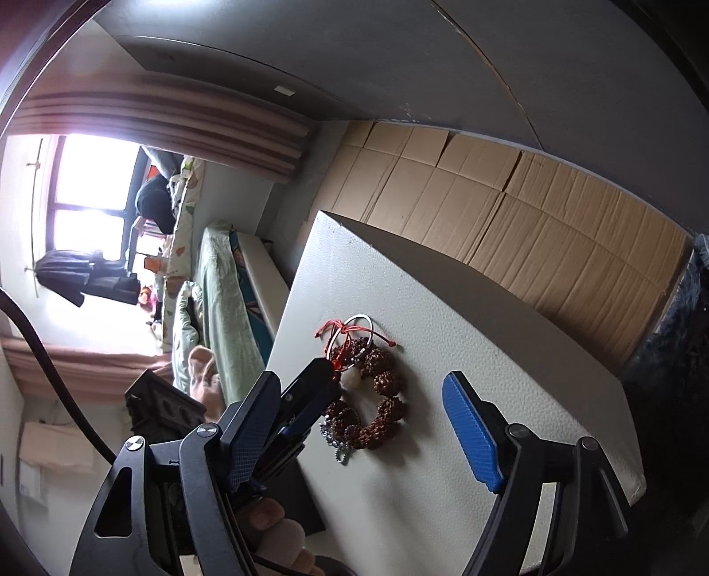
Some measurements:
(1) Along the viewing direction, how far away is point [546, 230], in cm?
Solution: 45.6cm
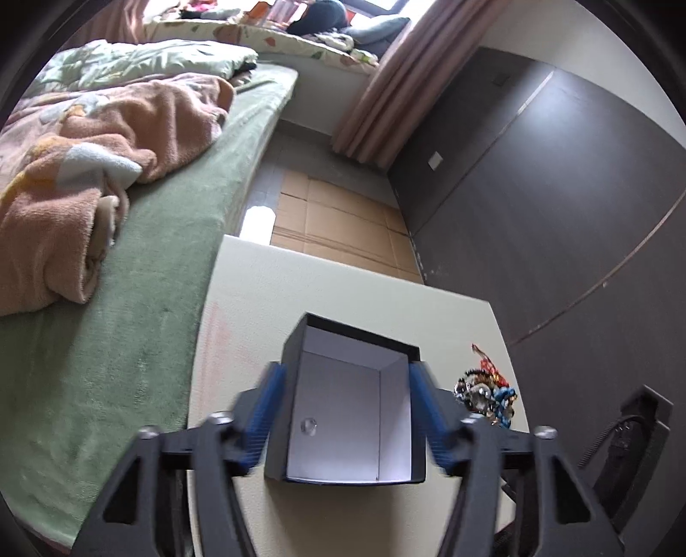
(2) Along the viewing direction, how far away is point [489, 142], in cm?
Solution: 85.6cm
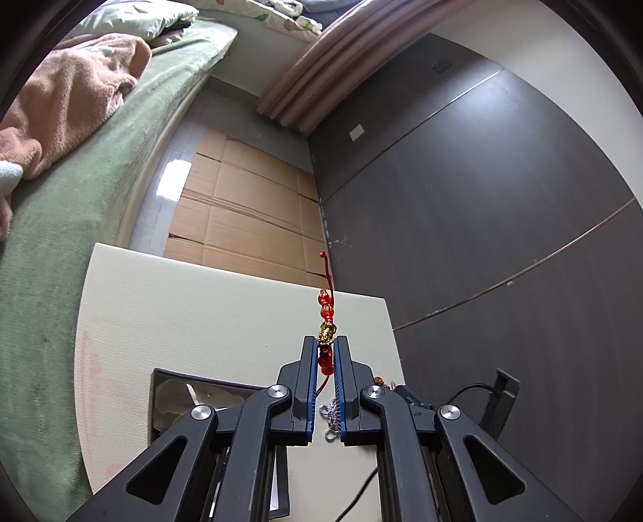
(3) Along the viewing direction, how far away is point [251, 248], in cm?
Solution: 84.9cm
